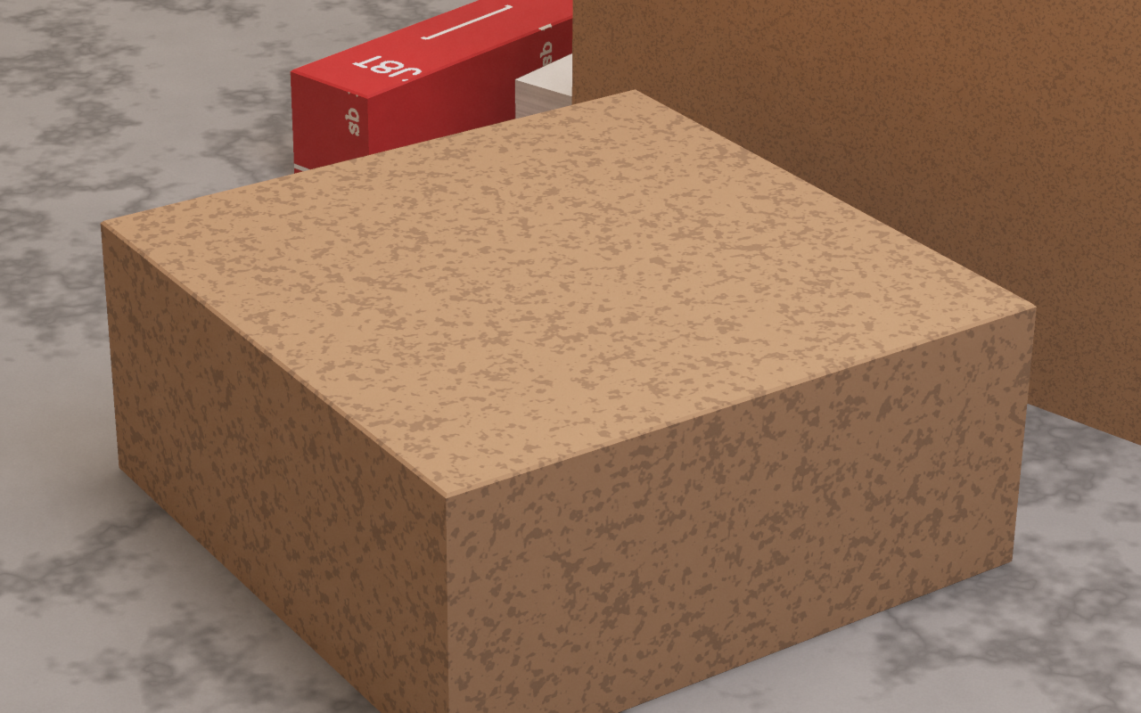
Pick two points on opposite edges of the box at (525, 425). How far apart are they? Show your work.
Real span ≈ 25.7 cm
Edges: (169, 514), (1028, 301)
Span in the image = sqrt((1028 - 169)^2 + (514 - 301)^2) = 885 px
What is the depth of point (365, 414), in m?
0.698
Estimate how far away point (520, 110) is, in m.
1.024
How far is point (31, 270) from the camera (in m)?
0.965
